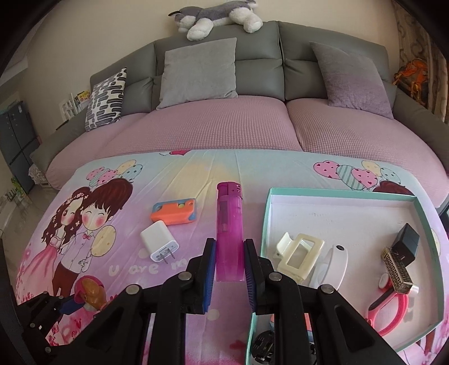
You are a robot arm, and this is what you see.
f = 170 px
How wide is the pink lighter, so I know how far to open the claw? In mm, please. 19
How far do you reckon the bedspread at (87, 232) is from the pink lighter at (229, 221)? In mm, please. 313
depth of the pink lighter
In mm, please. 129
